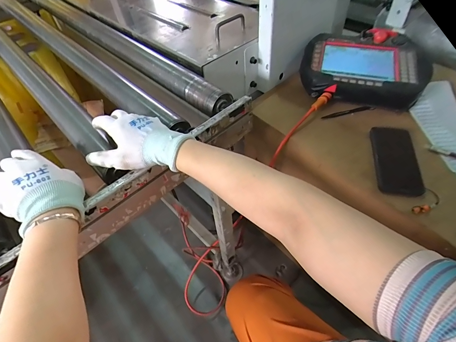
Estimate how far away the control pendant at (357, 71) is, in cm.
64.1
